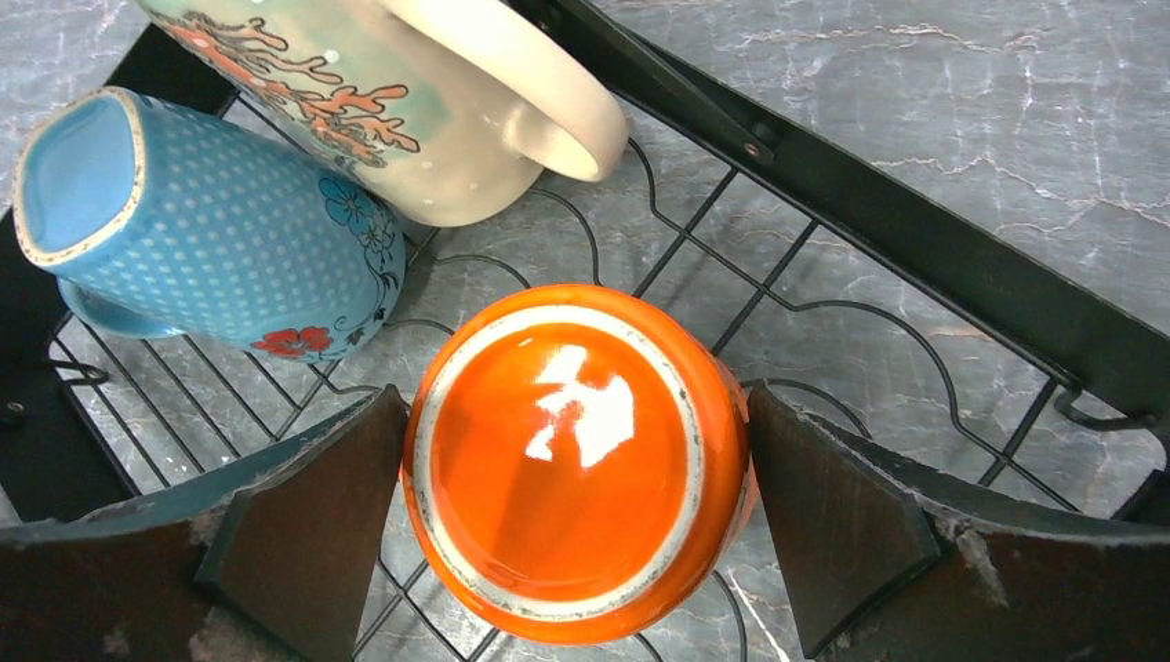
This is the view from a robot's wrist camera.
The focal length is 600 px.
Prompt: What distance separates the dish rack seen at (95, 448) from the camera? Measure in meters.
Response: Depth: 0.278 meters.

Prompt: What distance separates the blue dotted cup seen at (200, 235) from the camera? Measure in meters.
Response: Depth: 0.173 meters.

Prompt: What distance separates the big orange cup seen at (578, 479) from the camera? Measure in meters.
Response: Depth: 0.130 meters.

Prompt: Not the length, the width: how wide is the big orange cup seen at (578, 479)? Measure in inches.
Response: My estimate is 3.0 inches.

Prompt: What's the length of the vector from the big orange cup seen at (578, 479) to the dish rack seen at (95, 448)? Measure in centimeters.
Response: That's roughly 27.3 centimeters.

